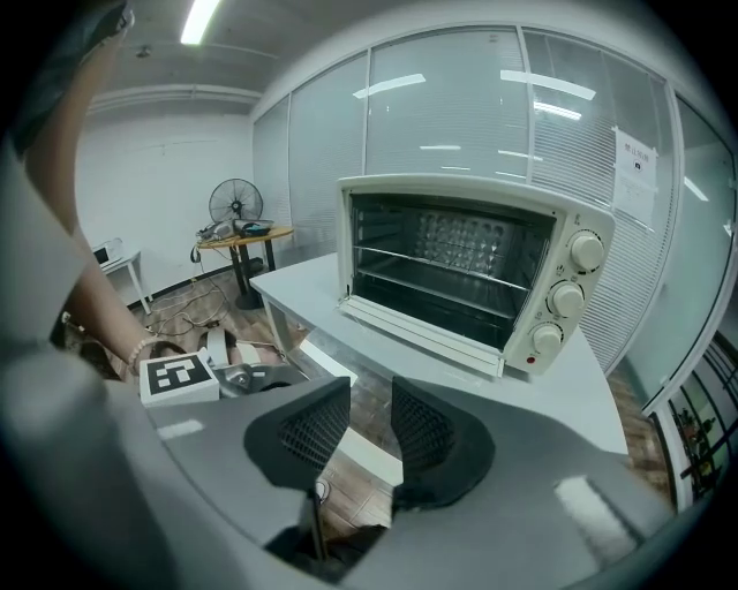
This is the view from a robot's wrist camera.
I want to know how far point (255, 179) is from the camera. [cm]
217.2 centimetres
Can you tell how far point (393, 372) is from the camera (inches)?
10.0 inches
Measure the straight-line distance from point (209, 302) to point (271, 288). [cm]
212.8 centimetres
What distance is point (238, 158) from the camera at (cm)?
190.6 centimetres
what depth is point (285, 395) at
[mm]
70 millimetres
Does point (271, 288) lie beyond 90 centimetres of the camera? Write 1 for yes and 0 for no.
0
